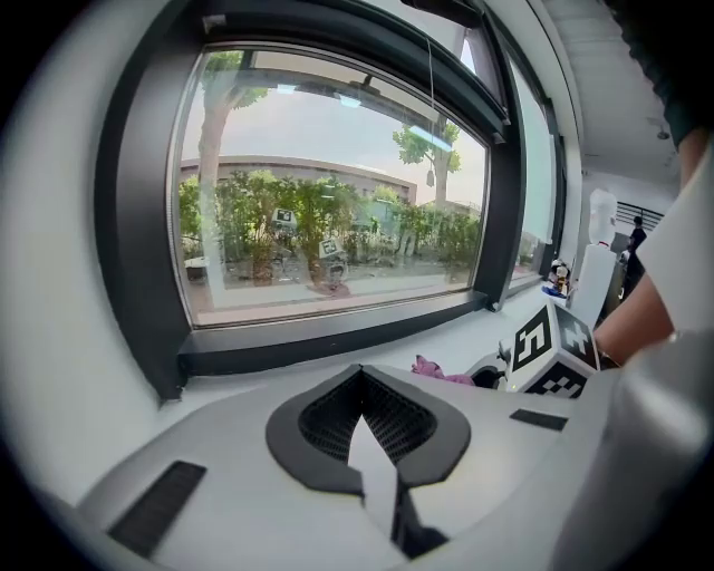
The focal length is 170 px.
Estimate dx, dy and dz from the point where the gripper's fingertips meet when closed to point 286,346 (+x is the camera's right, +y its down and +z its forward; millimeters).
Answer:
(-128, 51, 152)

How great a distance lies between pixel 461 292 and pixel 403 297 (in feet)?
0.842

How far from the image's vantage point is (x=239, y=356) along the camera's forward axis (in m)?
0.230

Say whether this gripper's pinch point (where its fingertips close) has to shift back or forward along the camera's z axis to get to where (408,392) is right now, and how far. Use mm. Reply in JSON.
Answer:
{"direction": "back", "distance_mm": 40}

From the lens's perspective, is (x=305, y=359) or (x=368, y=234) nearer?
(x=305, y=359)

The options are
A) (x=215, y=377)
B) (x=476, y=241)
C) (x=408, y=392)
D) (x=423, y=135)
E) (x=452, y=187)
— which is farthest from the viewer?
(x=476, y=241)

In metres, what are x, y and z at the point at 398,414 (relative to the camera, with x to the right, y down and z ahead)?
(0.020, 0.063, 0.069)

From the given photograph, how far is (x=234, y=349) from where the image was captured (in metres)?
0.225

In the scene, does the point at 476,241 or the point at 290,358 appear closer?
the point at 290,358

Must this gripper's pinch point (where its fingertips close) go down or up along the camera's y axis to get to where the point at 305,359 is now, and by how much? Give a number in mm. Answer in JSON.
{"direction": "down", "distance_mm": 84}

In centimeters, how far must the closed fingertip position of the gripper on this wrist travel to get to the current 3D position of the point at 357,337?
21.7

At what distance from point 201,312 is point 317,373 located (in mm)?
260

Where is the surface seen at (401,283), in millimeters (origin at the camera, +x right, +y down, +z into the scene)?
(119, -1, 460)

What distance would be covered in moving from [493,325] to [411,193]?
475 millimetres

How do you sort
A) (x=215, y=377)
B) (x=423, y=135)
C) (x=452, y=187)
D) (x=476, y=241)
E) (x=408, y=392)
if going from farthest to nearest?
(x=476, y=241)
(x=452, y=187)
(x=423, y=135)
(x=215, y=377)
(x=408, y=392)

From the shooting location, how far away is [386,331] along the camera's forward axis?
0.350m

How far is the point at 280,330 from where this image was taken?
0.952 ft

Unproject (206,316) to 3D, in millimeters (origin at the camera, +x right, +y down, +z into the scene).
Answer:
(-302, 64, 269)

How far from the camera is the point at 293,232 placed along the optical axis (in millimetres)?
306

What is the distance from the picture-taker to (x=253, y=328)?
0.931 feet

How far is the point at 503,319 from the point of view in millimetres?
483

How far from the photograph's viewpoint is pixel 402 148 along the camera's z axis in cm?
33.7

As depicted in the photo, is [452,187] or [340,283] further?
[452,187]

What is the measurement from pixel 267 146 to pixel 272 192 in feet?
0.287

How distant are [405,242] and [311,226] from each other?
24.1 centimetres

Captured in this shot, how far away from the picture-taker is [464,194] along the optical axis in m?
0.467

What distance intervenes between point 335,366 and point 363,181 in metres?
0.377
